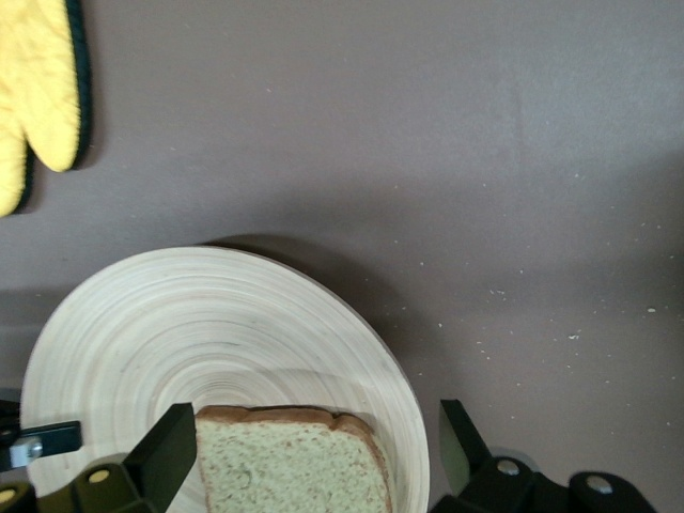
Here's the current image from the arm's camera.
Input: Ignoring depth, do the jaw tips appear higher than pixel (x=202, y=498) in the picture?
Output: Yes.
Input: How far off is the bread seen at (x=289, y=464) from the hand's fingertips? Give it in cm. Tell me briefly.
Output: approx 15.7 cm
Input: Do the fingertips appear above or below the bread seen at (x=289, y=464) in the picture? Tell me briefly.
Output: In the picture, the fingertips are above the bread seen at (x=289, y=464).
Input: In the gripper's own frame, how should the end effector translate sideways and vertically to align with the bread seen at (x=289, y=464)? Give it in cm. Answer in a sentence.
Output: Go 2.7 cm to the left and 10.1 cm down.
